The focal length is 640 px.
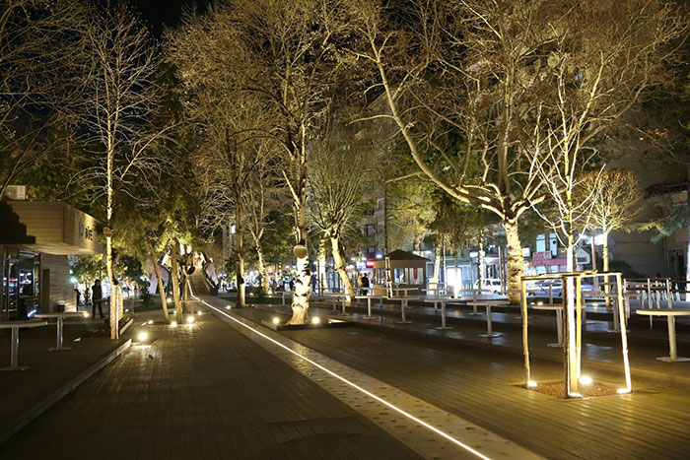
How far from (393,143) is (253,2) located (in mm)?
17597

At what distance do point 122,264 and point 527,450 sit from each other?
57.7m

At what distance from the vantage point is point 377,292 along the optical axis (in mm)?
37594

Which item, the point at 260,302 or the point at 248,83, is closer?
the point at 248,83

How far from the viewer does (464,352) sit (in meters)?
13.5

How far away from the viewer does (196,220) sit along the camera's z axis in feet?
110

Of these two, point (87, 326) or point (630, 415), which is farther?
point (87, 326)

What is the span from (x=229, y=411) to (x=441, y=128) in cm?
2769

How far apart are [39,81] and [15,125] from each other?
928 centimetres

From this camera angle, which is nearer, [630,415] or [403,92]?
[630,415]

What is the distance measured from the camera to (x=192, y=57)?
23.4m

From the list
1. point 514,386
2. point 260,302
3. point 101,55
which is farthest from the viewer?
point 260,302

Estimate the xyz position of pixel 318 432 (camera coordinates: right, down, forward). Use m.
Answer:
(-0.27, 2.11, 6.59)

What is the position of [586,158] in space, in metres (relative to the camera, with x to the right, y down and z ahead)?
(12.62, -3.77, 33.28)

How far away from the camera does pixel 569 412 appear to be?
7312 mm

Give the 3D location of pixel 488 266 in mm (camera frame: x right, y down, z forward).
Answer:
(14353, 3650, 63594)

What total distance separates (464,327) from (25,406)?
1260cm

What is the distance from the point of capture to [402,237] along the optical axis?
52.0 m

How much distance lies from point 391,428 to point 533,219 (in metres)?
37.4

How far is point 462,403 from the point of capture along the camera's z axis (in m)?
8.04

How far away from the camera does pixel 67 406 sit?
8438 mm

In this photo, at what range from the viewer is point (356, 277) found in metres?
67.9

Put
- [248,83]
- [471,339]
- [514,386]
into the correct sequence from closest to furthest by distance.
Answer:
[514,386] < [471,339] < [248,83]
